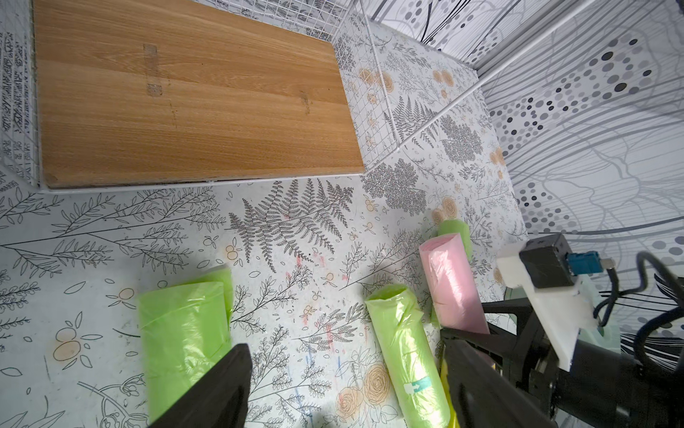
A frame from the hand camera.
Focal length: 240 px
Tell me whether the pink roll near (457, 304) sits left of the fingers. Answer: No.
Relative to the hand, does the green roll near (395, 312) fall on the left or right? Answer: Right.
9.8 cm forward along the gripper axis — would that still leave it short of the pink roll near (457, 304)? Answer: Yes.
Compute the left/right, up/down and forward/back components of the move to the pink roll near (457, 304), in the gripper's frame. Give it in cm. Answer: 12.1 cm right; 11.1 cm down; 13.2 cm forward.
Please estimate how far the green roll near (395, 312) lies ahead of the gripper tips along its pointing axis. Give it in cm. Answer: 12.7 cm.
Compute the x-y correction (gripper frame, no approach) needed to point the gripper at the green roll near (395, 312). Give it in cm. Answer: 5.4 cm right; 11.9 cm down.
